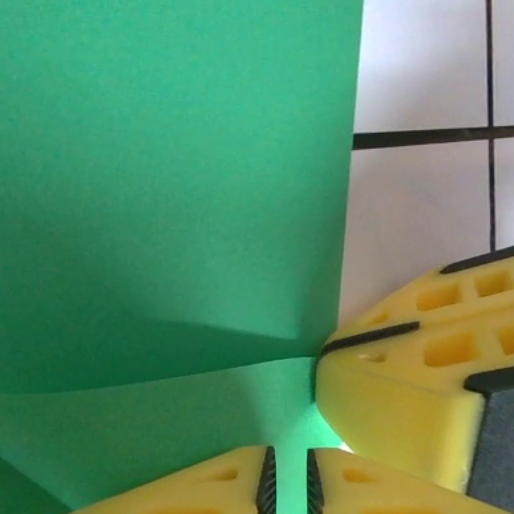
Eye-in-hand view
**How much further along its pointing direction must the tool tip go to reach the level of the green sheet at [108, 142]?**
Approximately 21 millimetres

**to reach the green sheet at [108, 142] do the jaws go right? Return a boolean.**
False

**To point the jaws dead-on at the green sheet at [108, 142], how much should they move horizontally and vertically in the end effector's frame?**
Left: 31 millimetres and up: 54 millimetres

